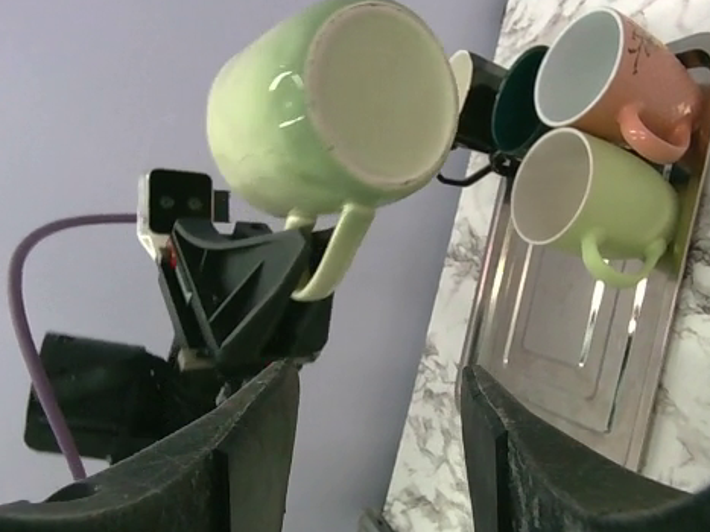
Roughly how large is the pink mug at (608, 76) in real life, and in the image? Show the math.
True span ≈ 11.4 cm
Endpoints: (546, 55), (700, 108)
Apparent span = √((700 − 546)² + (108 − 55)²) = 163 px
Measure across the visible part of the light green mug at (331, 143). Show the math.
True span ≈ 10.4 cm
Endpoints: (242, 196), (452, 73)
Apparent span = √((452 − 242)² + (196 − 73)²) = 243 px
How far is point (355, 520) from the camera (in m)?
0.816
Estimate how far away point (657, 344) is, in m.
0.423
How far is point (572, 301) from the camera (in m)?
0.517
